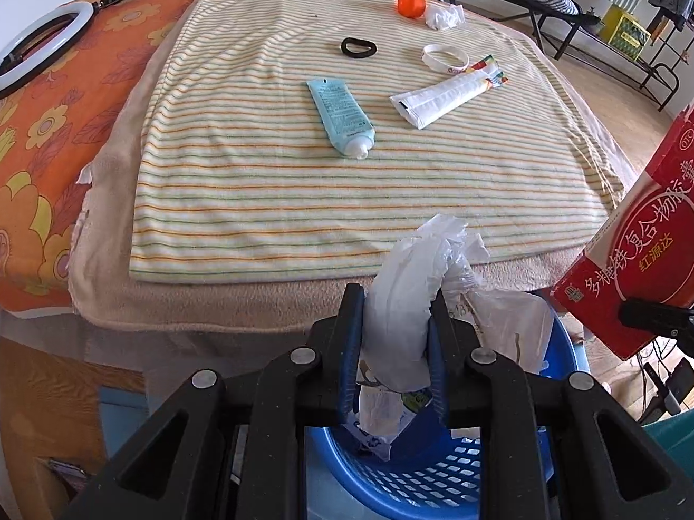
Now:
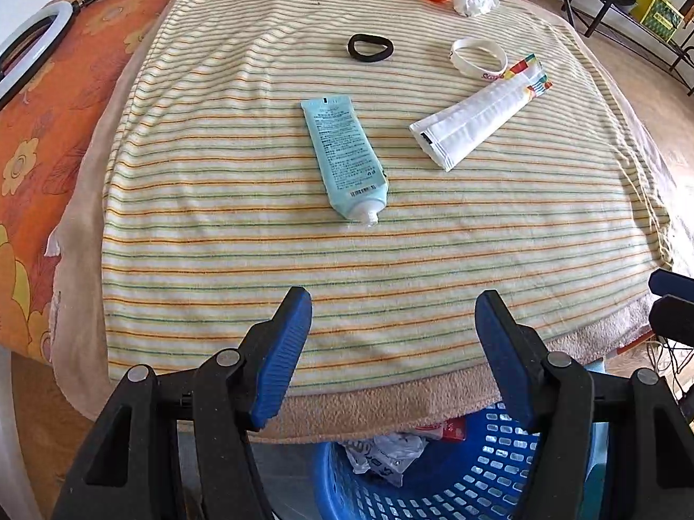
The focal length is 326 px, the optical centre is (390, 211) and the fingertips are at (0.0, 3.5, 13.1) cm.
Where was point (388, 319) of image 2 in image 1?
[377, 224]
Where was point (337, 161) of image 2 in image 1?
[336, 116]
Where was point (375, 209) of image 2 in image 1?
[365, 145]
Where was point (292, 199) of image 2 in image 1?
[302, 140]
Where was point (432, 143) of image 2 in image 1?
[407, 108]
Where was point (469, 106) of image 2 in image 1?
[435, 88]
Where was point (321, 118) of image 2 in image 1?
[322, 91]
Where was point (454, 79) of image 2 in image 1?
[425, 72]
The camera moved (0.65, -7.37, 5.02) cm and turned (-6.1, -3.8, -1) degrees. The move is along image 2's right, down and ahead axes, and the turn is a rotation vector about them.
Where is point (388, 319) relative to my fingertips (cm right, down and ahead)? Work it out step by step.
Same point in image 1: (377, 224)
Lens distortion: small
Without the rotation = (377, 224) rotated by (6.1, 3.8, 1) degrees = (399, 189)
Disparity in y = 189 − 319 = -130 px
Pixels from centre = 189 − 211 = -22 px
Depth = (focal length × move down − pixels from centre × move ahead) / disparity = (326 × (-7.37) − (-22) × 5.02) / (-130) = (-2402.62 − (-110.44)) / (-130) = -2292.18 / (-130) = 17.6 cm
Right of the camera ≈ -0.1 cm
Down from the camera ≈ 6.0 cm
Offset = (right, down, depth) − fingertips = (-0.1, 6.0, 17.6) − (0.0, 3.5, 13.1) = (-0.1, 2.5, 4.5) cm
Would closing now pinch that exact spot? no
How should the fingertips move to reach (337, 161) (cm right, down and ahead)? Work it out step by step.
Same point in image 1: (336, 116)
Lens distortion: small
Without the rotation = (336, 116) rotated by (6.1, 3.8, 1) degrees = (358, 77)
Disparity in y = 77 − 161 = -84 px
Pixels from centre = 77 − 211 = -134 px
Depth = (focal length × move down − pixels from centre × move ahead) / disparity = (326 × (-7.37) − (-134) × 5.02) / (-84) = (-2402.62 − (-672.68)) / (-84) = -1729.94 / (-84) = 20.6 cm
Right of the camera = (x − centre x) × depth / focal length = (337 − 390) × 20.6 / 326 = -3.3 cm
Down from the camera = (y − centre y) × depth / focal length = (161 − 211) × 20.6 / 326 = -3.2 cm
Offset = (right, down, depth) − fingertips = (-3.3, -3.2, 20.6) − (0.0, 3.5, 13.1) = (-3.3, -6.7, 7.5) cm
Would closing now pinch that exact spot? no
